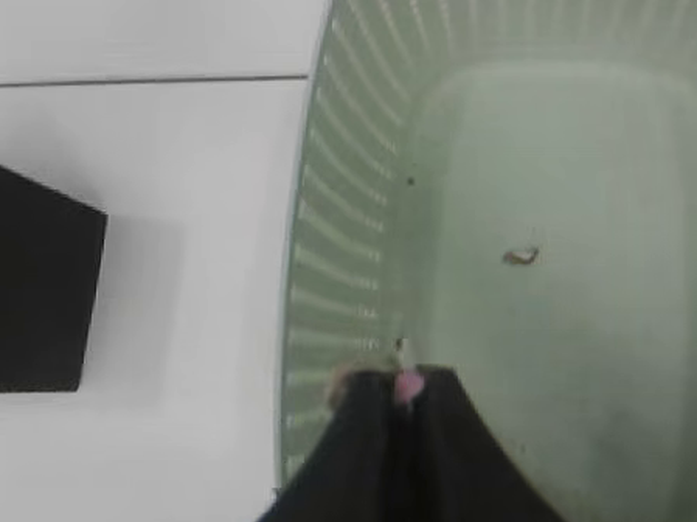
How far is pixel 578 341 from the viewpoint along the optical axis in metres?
0.28

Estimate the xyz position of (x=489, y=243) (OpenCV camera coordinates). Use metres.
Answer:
(0.054, -0.007, 0.289)

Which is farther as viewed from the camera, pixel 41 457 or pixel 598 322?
pixel 41 457

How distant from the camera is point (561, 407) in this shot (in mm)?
274

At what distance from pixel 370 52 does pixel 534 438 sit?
14.9cm

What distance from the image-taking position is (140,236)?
0.32 m

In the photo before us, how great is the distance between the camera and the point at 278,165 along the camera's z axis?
31.3cm

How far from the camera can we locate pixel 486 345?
28.3 cm

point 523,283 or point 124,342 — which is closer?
point 523,283

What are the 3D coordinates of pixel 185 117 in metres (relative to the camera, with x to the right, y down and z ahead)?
(-0.068, -0.060, 0.325)

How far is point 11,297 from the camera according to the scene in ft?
0.89

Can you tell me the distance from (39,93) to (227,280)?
0.12 m

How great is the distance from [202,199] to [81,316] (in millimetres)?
65

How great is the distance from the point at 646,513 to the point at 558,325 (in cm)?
7.1

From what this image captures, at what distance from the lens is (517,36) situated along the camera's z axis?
286 mm

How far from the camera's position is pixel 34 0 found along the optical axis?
349 mm

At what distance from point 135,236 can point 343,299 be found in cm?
10.8

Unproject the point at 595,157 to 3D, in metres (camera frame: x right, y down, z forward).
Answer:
(0.095, -0.040, 0.285)

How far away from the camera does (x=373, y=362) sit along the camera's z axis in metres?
0.28

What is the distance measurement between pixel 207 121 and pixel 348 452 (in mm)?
252

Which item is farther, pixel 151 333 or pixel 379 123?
pixel 151 333
